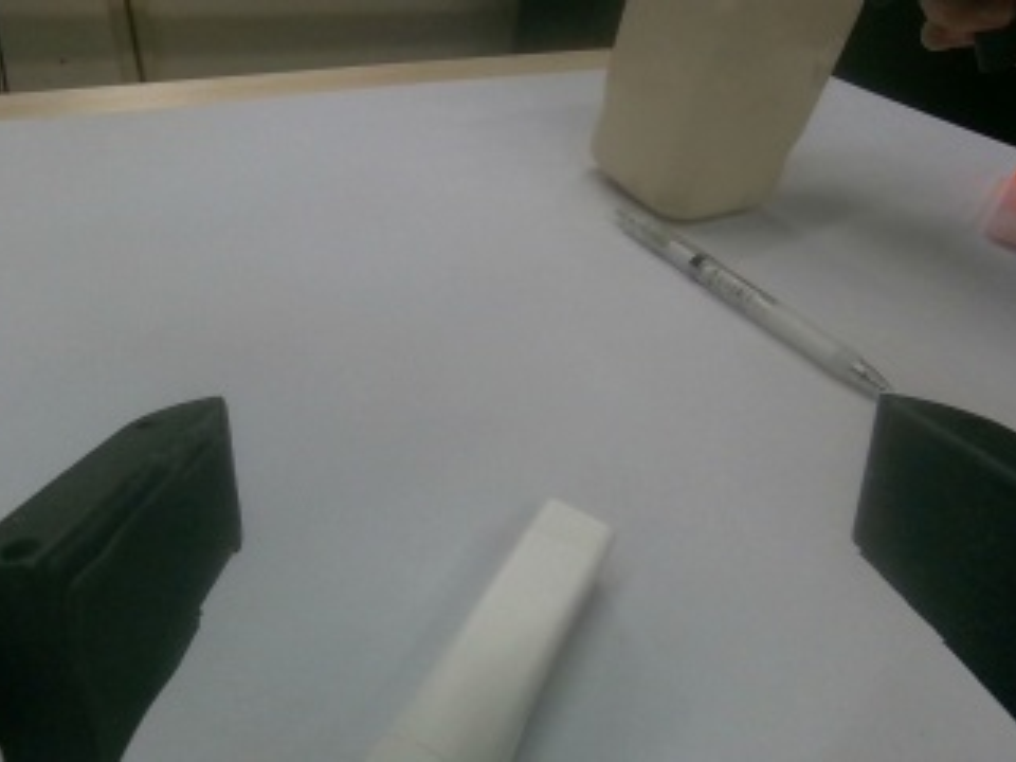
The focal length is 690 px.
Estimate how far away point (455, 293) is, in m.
0.276
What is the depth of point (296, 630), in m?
0.162
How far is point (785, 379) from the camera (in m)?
0.260
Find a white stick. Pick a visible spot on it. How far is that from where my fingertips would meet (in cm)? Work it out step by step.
Where the fingertips would meet: pixel (539, 427), depth ≈ 11.4 cm
White stick: pixel (506, 633), depth ≈ 14.4 cm
Ahead = object depth - fingertip depth = 14.4 - 11.4 = 3.0 cm
Right of the fingertips ≈ -0.4 cm
Down from the fingertips ≈ 4.5 cm
Distance = √(ahead² + right² + down²) = √(3.0² + (-0.4)² + 4.5²) = 5.4 cm
